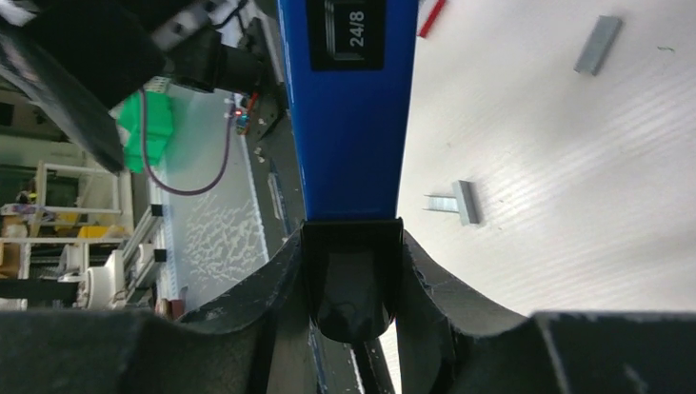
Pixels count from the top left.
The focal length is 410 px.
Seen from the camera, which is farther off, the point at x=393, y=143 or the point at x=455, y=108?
The point at x=455, y=108
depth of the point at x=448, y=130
13.8 in
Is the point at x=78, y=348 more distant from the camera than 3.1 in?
No
